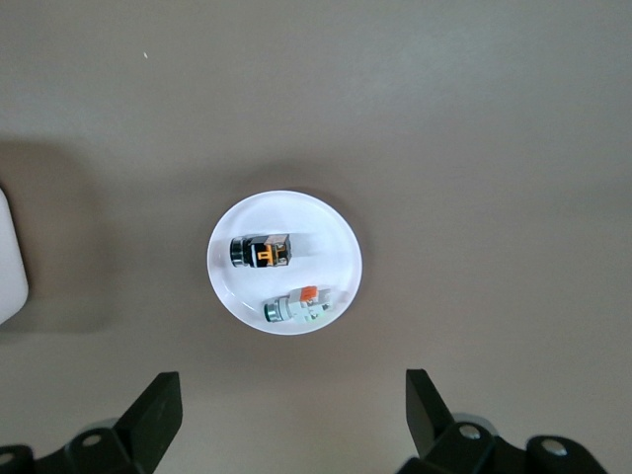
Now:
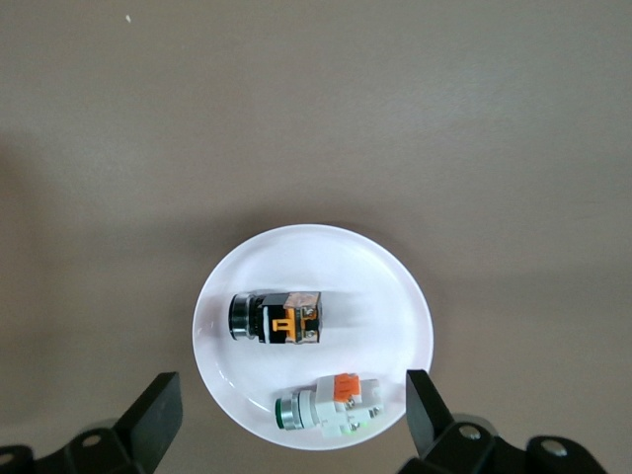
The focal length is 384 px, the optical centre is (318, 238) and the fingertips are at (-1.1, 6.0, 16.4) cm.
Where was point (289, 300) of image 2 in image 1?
[268, 239]
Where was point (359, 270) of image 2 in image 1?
[313, 218]
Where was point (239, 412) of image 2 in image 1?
[241, 314]
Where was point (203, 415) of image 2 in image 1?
[219, 318]
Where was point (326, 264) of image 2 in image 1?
[292, 215]
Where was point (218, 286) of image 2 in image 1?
[222, 233]
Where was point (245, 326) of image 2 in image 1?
[241, 258]
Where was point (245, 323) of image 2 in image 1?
[240, 256]
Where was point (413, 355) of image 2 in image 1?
[351, 272]
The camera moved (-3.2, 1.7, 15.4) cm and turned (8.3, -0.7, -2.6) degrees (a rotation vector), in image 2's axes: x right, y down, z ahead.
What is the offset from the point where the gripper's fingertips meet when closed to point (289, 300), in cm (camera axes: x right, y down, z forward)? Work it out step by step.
Match in image 1: (268, 239)
Lens distortion: small
With the camera's turn undone = (268, 239) rotated by (-8.3, 0.7, 2.6) degrees = (271, 293)
Parallax in x = 271 - 289 = -18 px
Pixels from centre = 271 - 318 = -47 px
Depth = (focal length · move right - pixels from centre · move ahead) / parallax = (384 · (-3.2) - (-47) · 15.4) / (-18) = (-1228.8 - (-723.8)) / (-18) = -505 / (-18) = 28.1 cm
Right of the camera = (x - centre x) · depth / focal length = (289 - 318) · 28.1 / 384 = -2.1 cm
Down from the camera = (y - centre y) · depth / focal length = (300 - 238) · 28.1 / 384 = 4.5 cm
Offset = (right, down, depth) - fingertips = (-2.1, 4.5, 28.1) - (-1.1, 6.0, 16.4) = (-1.0, -1.5, 11.7) cm
Between the fingers? no
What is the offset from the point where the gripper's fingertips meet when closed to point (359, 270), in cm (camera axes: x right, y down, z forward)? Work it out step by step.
Match in image 1: (313, 218)
Lens distortion: small
With the camera's turn undone = (313, 218) rotated by (-8.3, 0.7, 2.6) degrees = (317, 274)
Parallax in x = 317 - 359 = -42 px
Pixels from centre = 317 - 318 = -1 px
Depth = (focal length · move right - pixels from centre · move ahead) / parallax = (384 · (-3.2) - (-1) · 15.4) / (-42) = (-1228.8 - (-15.4)) / (-42) = -1213.4 / (-42) = 28.9 cm
Right of the camera = (x - centre x) · depth / focal length = (359 - 318) · 28.9 / 384 = 3.1 cm
Down from the camera = (y - centre y) · depth / focal length = (270 - 238) · 28.9 / 384 = 2.4 cm
Offset = (right, down, depth) - fingertips = (3.1, 2.4, 28.9) - (-1.1, 6.0, 16.4) = (4.2, -3.6, 12.5) cm
Between the fingers? no
